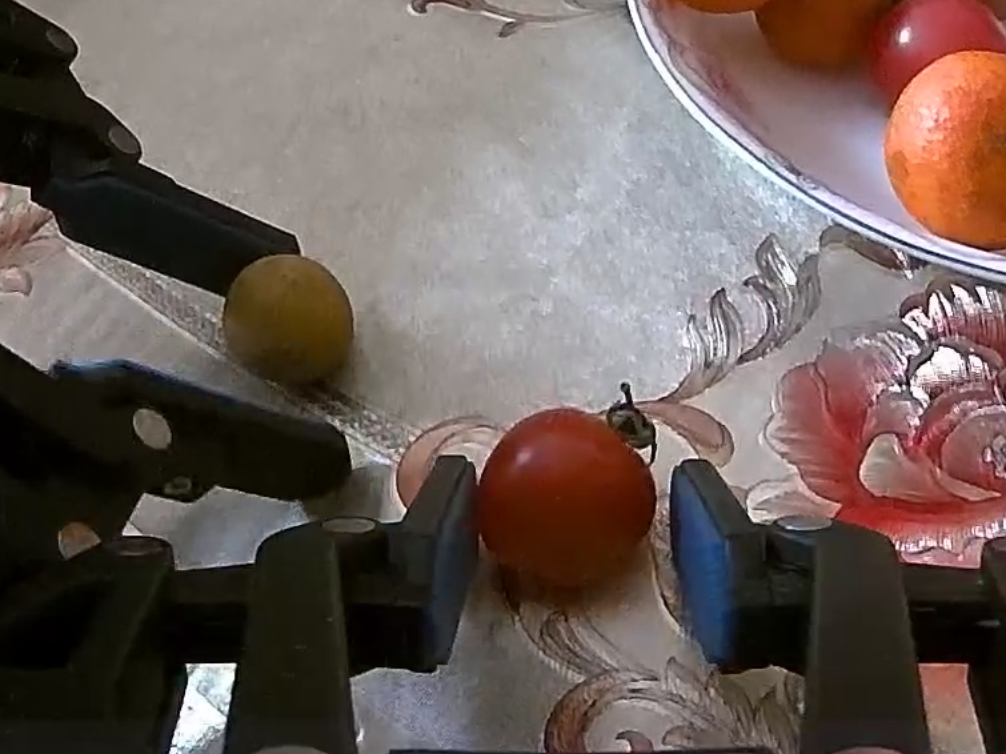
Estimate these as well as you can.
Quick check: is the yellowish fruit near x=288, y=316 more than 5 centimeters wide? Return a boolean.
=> False
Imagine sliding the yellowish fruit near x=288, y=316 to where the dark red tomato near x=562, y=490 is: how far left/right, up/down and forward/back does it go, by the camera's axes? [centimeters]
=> Right: 5.3 centimeters; down: 2.1 centimeters; back: 4.6 centimeters
